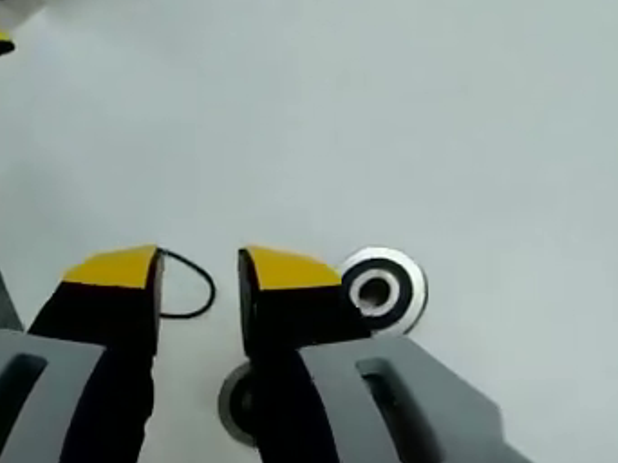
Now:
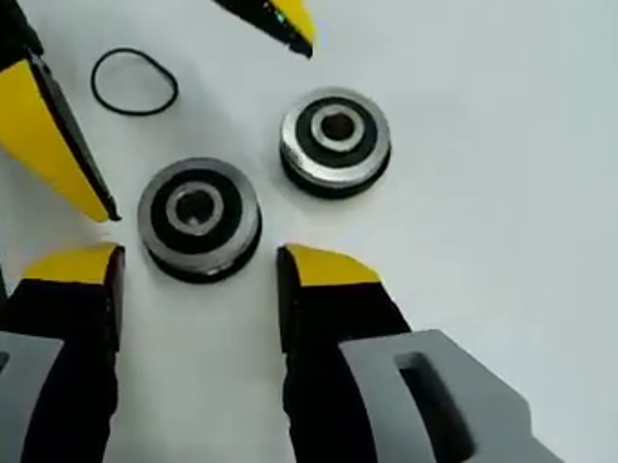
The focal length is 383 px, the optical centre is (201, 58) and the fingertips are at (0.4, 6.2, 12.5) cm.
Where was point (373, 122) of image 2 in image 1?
[405, 274]
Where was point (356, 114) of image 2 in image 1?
[390, 275]
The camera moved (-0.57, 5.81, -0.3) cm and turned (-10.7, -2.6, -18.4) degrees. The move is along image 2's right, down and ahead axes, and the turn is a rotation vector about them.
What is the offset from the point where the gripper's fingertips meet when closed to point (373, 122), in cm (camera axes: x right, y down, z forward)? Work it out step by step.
Match in image 1: (405, 274)
Lens distortion: too large to triangulate
Estimated depth: about 13.1 cm
Right of the camera: about 6.4 cm
Down from the camera: about 2.4 cm
Offset = (right, down, depth) - fingertips = (6.4, 2.4, 13.1) - (0.4, 6.2, 12.5) = (6.0, -3.8, 0.6) cm
If I closed now, would that point be between the fingertips? no
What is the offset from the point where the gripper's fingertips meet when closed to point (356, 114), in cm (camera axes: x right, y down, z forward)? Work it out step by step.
Match in image 1: (390, 275)
Lens distortion: too large to triangulate
Estimated depth: about 13.3 cm
Right of the camera: about 5.8 cm
Down from the camera: about 2.1 cm
Offset = (right, down, depth) - fingertips = (5.8, 2.1, 13.3) - (0.4, 6.2, 12.5) = (5.4, -4.1, 0.8) cm
If I closed now, would that point be between the fingertips? no
